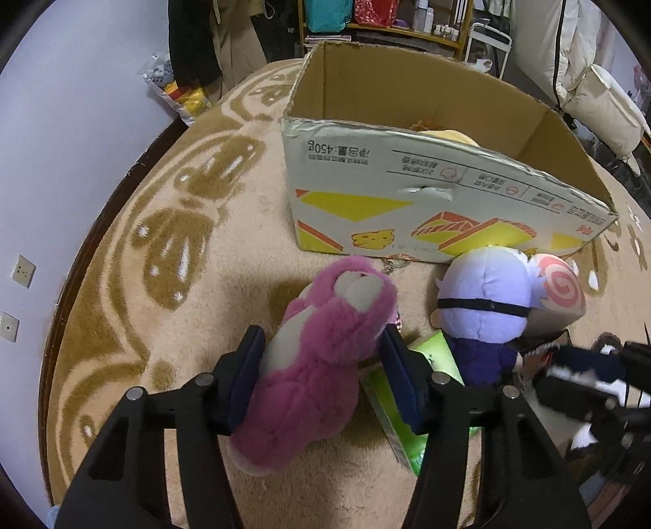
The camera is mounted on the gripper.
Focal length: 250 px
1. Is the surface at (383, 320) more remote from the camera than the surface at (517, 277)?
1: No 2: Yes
1
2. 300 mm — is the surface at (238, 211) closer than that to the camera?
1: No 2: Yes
2
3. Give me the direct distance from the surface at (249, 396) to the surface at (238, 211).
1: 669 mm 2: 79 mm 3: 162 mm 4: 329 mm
3
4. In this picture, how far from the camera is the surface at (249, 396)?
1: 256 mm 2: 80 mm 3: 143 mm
2
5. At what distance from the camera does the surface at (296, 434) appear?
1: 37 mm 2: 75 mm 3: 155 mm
2
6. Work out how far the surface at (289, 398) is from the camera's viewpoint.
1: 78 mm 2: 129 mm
1
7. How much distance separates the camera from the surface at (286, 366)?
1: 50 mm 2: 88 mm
2
